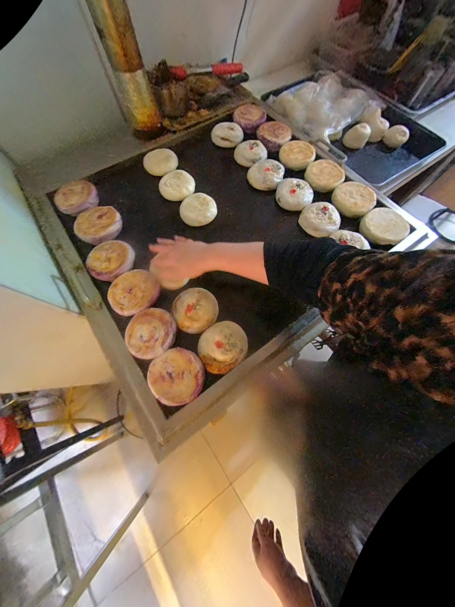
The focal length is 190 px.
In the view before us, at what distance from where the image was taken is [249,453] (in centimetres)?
125.6

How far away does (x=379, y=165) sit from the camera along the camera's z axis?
763 mm

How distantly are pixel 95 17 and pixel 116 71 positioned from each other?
0.273ft

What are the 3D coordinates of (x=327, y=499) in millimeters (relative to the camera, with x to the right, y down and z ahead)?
(140, 272, 270)

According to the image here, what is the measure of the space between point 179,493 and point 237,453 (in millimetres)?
378

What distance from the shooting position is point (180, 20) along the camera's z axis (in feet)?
2.527

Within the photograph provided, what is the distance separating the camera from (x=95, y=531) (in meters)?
1.040

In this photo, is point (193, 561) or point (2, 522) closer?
point (2, 522)

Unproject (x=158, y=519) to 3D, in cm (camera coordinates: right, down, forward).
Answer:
(-37.4, 117.4, 105.3)

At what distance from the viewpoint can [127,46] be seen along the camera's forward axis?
1.572 feet

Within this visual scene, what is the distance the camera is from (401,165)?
0.734 m

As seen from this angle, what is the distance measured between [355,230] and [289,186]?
0.216 meters

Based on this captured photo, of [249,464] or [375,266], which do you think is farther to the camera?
[249,464]

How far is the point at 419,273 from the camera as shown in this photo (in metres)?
0.179

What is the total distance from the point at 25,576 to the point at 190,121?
198.8cm

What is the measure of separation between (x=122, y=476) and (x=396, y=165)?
2.032 m

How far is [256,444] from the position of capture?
4.280 feet

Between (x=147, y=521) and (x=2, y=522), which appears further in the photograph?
(x=147, y=521)

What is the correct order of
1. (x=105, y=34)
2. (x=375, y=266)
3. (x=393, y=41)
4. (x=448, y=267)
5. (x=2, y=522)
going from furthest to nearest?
(x=393, y=41)
(x=2, y=522)
(x=105, y=34)
(x=375, y=266)
(x=448, y=267)

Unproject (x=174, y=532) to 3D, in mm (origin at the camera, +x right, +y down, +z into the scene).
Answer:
(-287, 1232, 1040)

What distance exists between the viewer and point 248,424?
1358mm

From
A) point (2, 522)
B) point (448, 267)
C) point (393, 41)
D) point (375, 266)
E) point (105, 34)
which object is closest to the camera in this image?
point (448, 267)

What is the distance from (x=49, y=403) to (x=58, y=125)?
4.679 ft
